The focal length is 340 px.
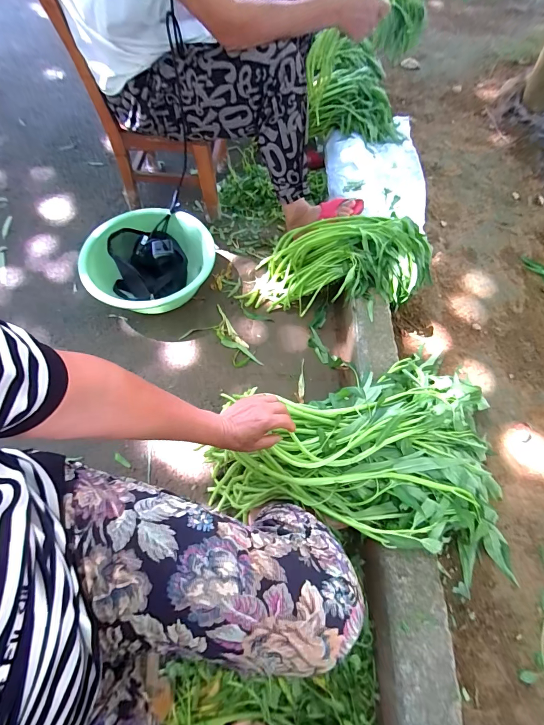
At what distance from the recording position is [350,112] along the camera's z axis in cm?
111.3

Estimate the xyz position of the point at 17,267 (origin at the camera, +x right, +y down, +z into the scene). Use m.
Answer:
(-0.769, -0.285, 1.029)

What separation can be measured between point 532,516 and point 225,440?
26.94 inches

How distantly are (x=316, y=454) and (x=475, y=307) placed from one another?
68.6 cm

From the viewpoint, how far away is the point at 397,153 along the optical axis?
1.202m

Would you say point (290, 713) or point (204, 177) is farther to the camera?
point (204, 177)

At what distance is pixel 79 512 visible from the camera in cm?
33.4

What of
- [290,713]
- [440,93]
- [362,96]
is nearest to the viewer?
[290,713]

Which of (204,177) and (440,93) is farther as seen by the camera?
(440,93)

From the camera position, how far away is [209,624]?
0.968 feet

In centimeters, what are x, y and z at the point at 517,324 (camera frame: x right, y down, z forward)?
(66.9, -10.5, 92.9)

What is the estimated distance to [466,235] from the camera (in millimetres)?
1078

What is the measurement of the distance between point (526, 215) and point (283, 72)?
2.981 feet

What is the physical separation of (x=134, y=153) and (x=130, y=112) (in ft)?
1.055

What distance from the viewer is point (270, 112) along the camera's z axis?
772mm

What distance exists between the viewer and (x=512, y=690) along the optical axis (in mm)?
586

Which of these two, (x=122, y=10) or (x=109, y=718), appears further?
(x=122, y=10)

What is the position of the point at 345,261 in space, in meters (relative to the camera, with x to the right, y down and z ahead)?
(0.193, -0.264, 0.892)

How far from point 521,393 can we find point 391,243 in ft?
1.595

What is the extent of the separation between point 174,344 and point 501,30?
7.126 feet

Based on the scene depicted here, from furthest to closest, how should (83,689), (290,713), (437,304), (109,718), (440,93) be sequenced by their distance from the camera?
(440,93)
(437,304)
(290,713)
(109,718)
(83,689)

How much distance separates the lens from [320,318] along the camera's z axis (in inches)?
37.53

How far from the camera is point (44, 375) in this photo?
269 millimetres
